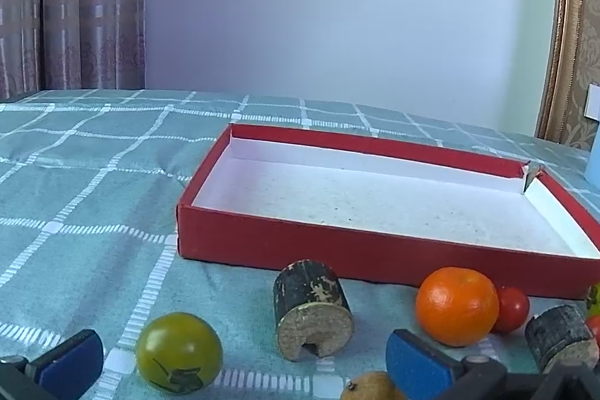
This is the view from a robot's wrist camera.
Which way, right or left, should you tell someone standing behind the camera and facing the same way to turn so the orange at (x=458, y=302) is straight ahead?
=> right
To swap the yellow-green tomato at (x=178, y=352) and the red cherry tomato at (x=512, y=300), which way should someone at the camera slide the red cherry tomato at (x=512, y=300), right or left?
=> left
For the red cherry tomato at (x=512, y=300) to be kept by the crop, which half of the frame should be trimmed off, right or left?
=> left
